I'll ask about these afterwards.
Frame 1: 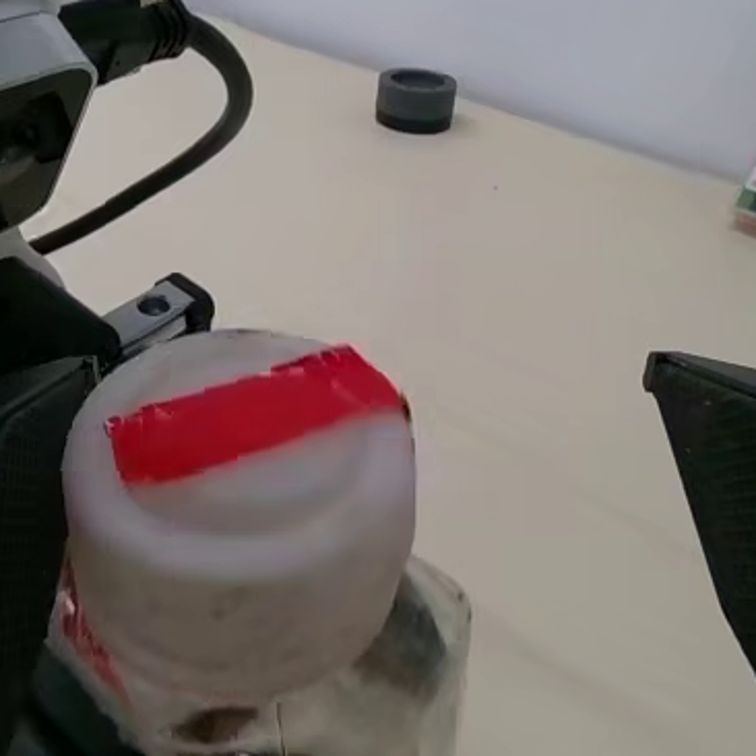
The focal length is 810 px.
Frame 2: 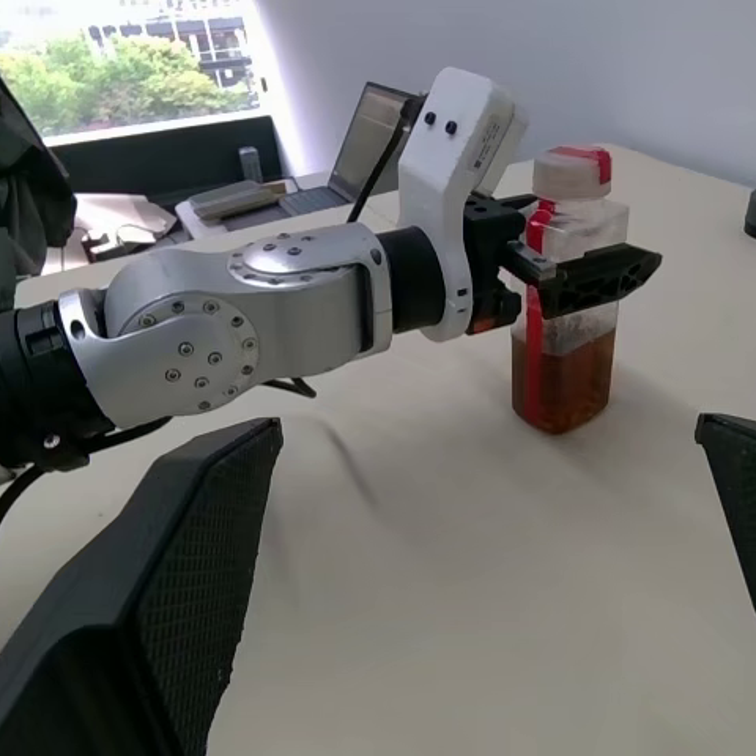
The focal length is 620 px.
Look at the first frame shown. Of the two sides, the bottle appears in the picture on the left.
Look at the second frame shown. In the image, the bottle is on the right.
